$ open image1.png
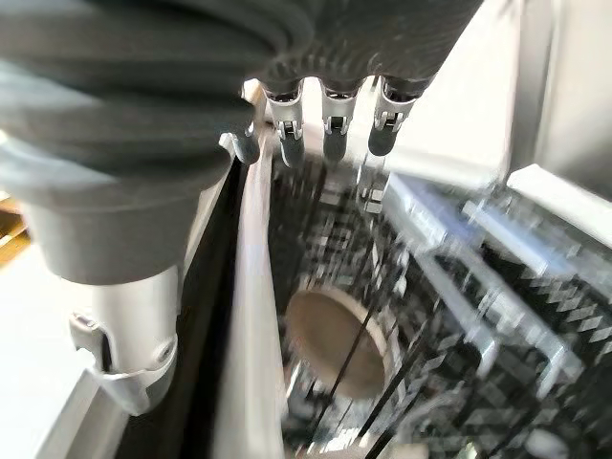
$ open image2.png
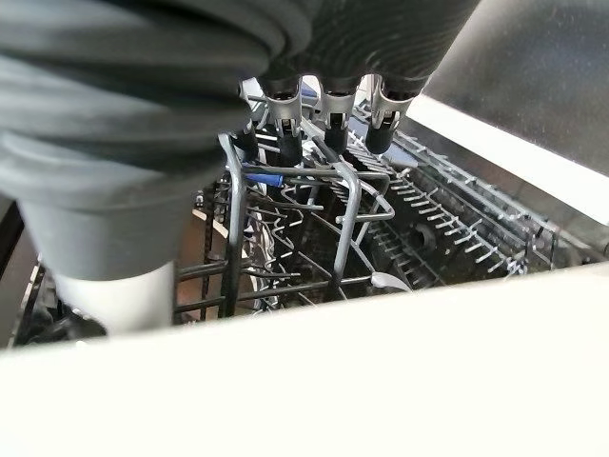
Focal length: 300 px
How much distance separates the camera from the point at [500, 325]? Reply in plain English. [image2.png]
That's 9.9 centimeters.
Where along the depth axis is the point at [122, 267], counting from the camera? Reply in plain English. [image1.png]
Roughly 7.1 centimeters.
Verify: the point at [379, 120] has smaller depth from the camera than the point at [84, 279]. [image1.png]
no
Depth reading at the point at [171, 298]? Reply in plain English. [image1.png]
Depth: 8.5 centimeters.
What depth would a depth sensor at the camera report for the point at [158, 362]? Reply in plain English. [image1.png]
That's 9.4 centimeters.
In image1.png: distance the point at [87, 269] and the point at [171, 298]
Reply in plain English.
About 2.3 centimeters.
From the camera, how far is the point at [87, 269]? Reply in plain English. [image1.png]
Somewhere near 6.9 centimeters.
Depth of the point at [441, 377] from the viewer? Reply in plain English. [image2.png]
8.4 centimeters.
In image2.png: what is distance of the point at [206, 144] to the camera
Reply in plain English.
Somewhere near 6.7 centimeters.
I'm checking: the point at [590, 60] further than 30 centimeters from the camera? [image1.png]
yes
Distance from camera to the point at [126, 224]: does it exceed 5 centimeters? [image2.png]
yes
